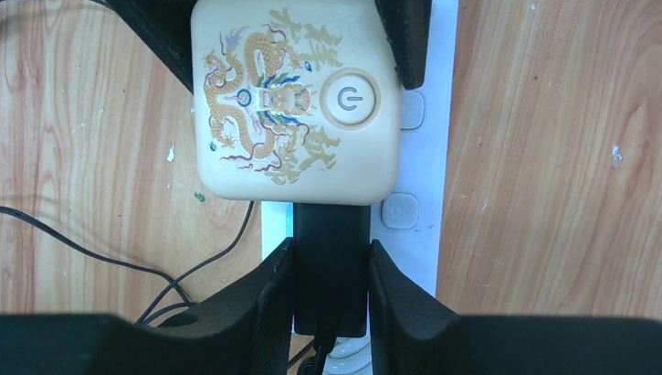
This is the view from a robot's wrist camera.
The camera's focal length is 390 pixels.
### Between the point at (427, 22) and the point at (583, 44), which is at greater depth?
the point at (583, 44)

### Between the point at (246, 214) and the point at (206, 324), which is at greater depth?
the point at (246, 214)

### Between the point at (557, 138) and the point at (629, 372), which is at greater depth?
the point at (557, 138)

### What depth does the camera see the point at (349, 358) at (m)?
roughly 0.18 meters

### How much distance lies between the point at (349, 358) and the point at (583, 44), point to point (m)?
roughly 0.18 meters

